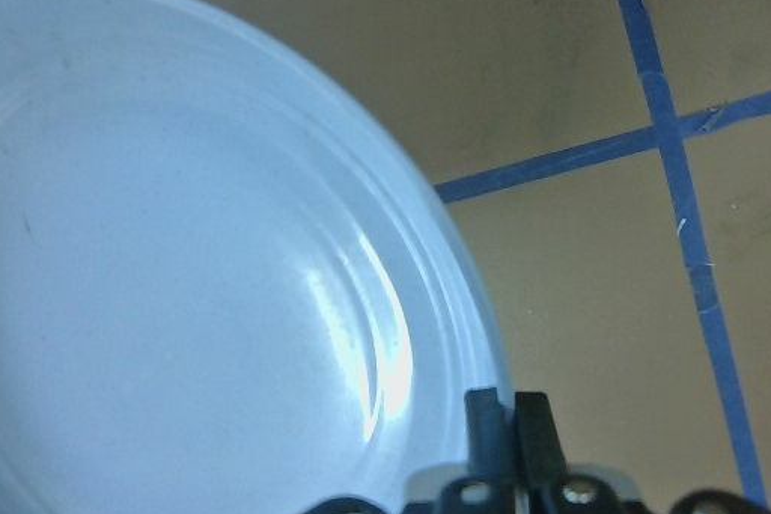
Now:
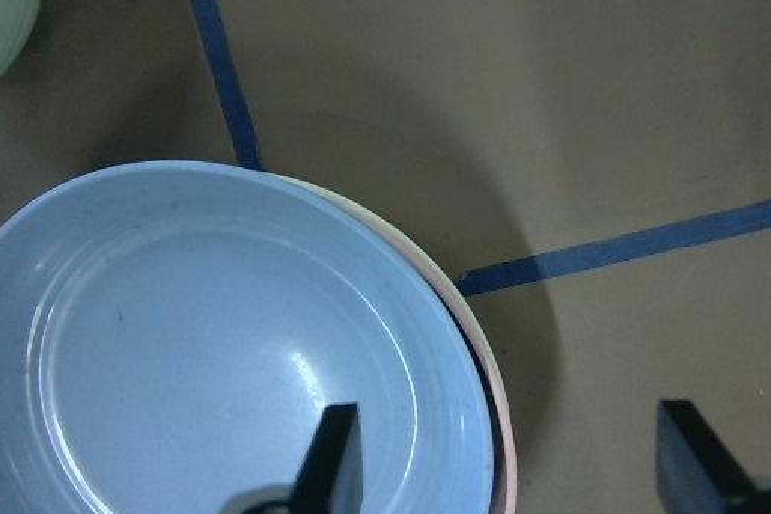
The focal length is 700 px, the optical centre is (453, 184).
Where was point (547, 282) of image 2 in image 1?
hidden
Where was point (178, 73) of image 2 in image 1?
hidden
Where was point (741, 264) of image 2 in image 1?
[504, 213]
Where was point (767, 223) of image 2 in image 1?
[521, 180]
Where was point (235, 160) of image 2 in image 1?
hidden
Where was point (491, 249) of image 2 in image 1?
hidden
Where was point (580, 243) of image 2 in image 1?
hidden
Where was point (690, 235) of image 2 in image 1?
[462, 192]
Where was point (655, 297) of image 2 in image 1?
hidden
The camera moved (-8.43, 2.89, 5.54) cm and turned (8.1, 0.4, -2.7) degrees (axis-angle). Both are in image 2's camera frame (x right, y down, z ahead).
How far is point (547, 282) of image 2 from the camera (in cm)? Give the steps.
Same point in image 1: hidden, so can't triangulate
Depth by eye ≈ 26.1 cm
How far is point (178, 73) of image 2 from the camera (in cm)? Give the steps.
Same point in image 1: hidden, so can't triangulate
Depth by eye ≈ 26.7 cm
